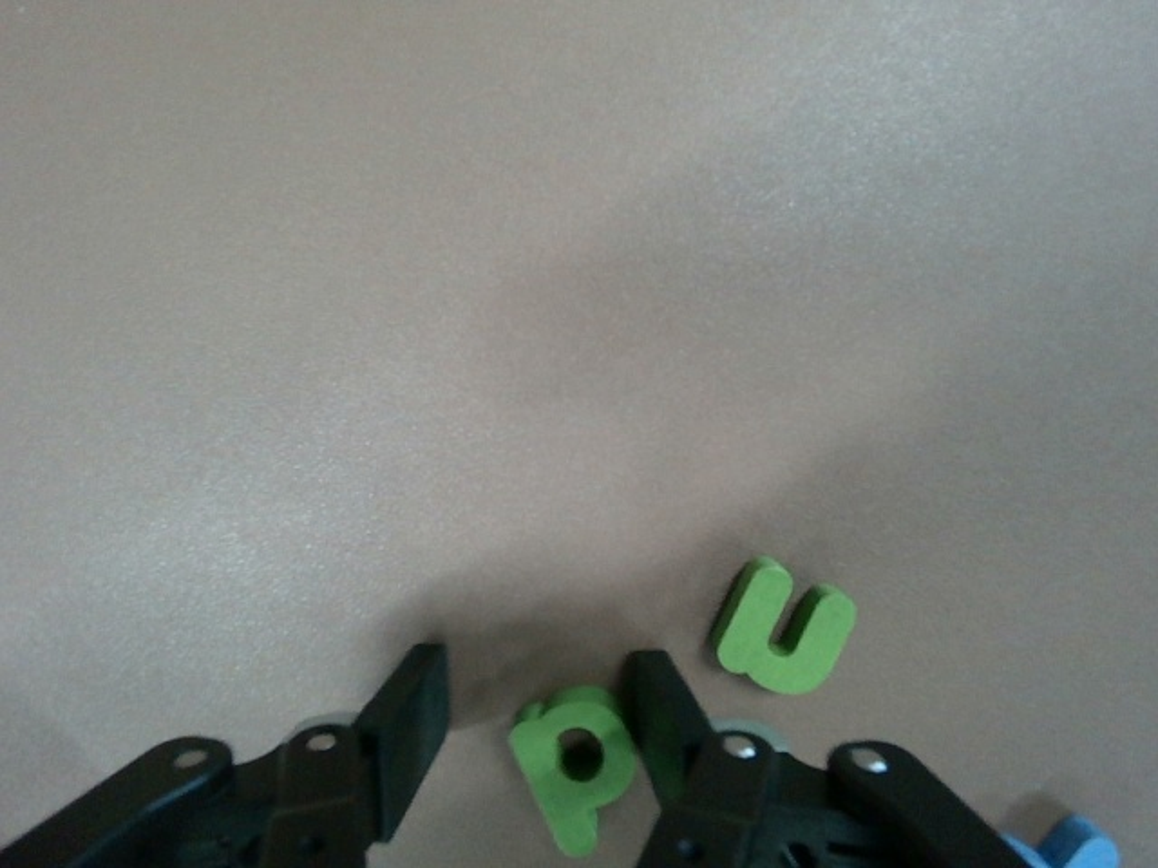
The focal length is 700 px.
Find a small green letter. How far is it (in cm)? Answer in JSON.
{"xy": [576, 778], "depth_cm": 14.8}
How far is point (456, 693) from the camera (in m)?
0.155
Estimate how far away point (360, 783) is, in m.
0.101
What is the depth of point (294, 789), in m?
0.099
